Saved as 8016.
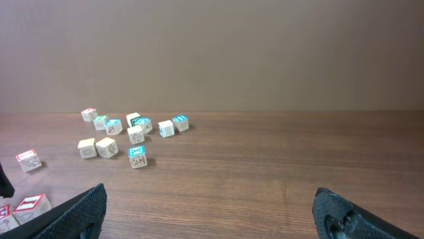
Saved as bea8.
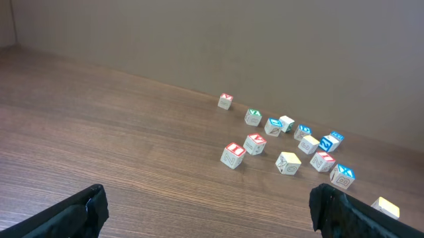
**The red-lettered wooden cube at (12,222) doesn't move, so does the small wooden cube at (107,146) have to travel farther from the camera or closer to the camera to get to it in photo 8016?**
closer

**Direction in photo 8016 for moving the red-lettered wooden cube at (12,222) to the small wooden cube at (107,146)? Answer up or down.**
up

